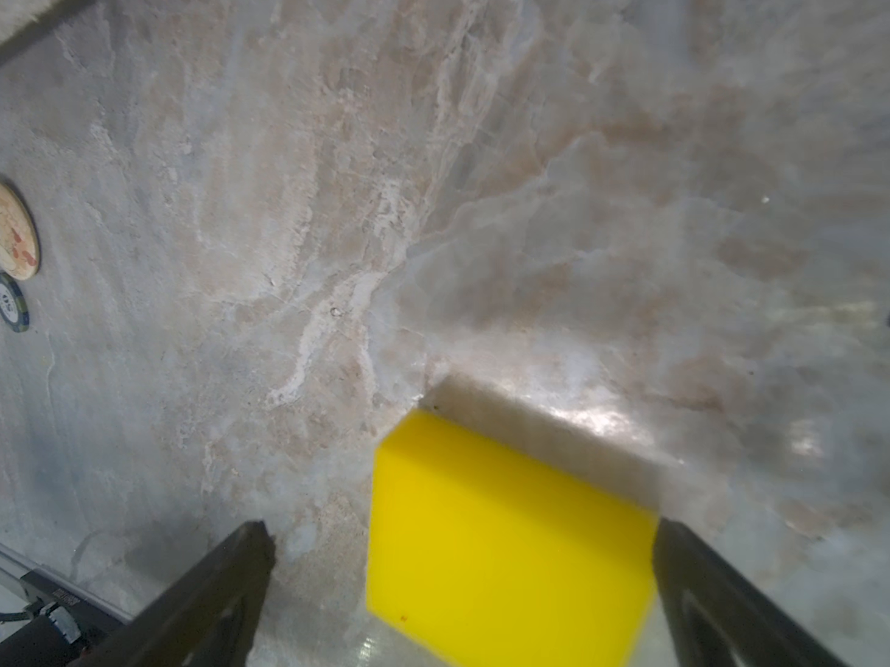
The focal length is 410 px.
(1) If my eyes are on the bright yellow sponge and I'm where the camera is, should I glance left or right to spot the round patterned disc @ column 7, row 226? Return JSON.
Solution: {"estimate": "left"}
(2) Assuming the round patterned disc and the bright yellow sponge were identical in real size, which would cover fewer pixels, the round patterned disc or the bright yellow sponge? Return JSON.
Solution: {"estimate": "the round patterned disc"}
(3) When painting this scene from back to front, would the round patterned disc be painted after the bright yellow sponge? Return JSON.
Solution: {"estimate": "no"}
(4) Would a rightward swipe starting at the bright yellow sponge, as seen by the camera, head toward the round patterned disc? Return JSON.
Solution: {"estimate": "no"}
